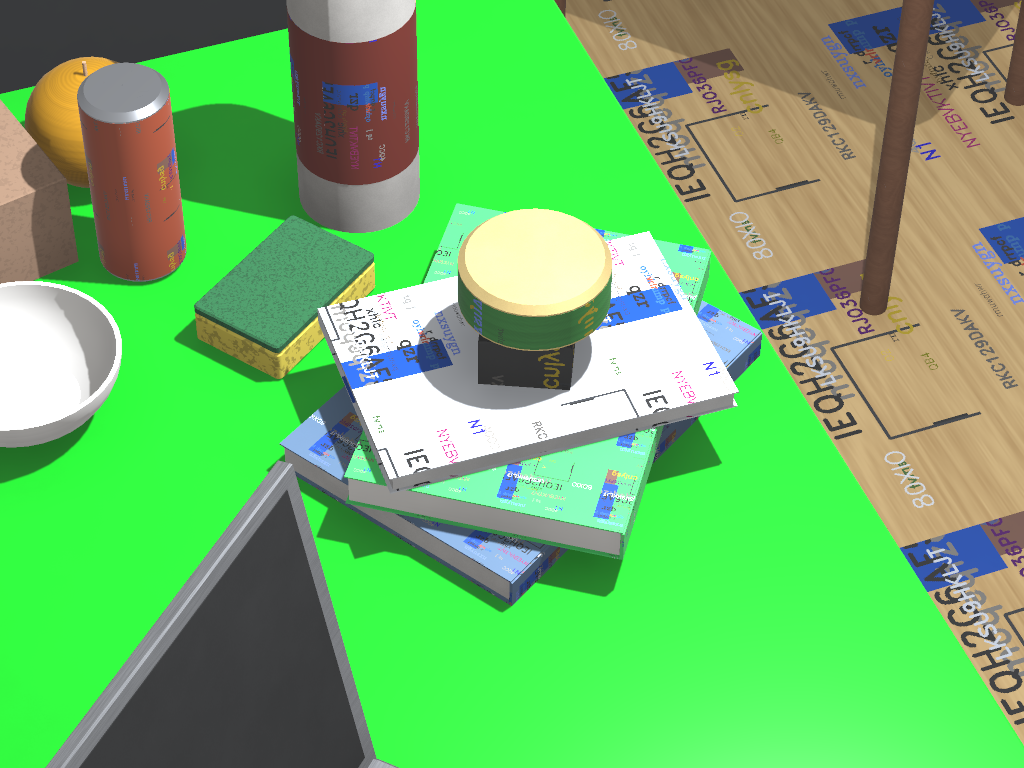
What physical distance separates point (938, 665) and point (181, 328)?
493 mm

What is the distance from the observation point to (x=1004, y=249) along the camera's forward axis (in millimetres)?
2758

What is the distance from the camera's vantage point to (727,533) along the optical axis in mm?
1477

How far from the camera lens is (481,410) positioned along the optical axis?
146.6 centimetres

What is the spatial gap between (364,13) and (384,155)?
11.1 cm

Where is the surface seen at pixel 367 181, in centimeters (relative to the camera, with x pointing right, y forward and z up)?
(-8.8, 161.4, 12.3)

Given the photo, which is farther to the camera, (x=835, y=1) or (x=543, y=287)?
(x=835, y=1)

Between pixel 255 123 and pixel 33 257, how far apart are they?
192mm

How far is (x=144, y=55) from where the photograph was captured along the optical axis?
216.5cm

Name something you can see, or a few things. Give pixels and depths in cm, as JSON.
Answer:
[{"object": "can", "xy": [534, 279], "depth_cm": 143.9}, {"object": "sponge", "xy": [283, 295], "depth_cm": 156.5}]

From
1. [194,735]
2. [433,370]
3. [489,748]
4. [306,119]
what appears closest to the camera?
[194,735]

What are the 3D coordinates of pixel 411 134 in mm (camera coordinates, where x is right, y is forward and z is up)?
(-61, 1614, 152)

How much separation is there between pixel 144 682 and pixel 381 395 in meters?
0.362

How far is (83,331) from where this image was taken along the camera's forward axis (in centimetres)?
155.3

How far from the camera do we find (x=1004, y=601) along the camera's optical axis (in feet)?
7.977

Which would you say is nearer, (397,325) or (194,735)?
(194,735)

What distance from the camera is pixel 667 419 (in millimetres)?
1476

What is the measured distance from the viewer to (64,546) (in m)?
1.466
